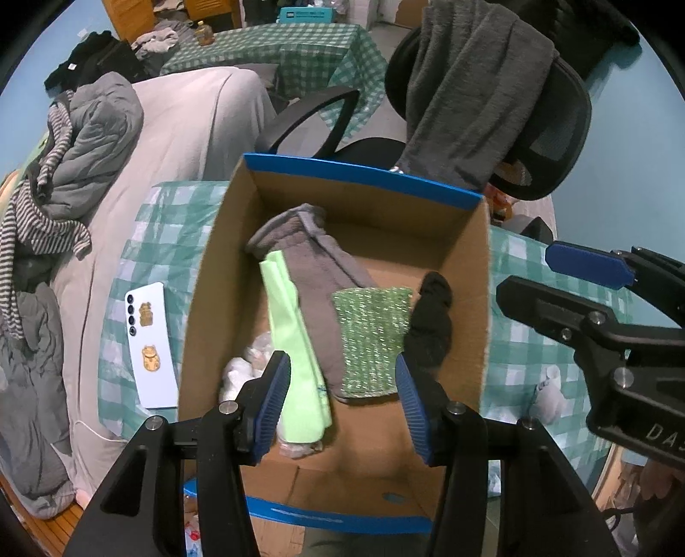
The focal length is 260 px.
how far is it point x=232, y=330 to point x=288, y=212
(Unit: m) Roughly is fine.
0.13 m
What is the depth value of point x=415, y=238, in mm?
307 mm
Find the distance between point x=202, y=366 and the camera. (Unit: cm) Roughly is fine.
20 cm
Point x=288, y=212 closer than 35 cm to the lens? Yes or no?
yes
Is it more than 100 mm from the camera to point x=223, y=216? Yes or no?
yes
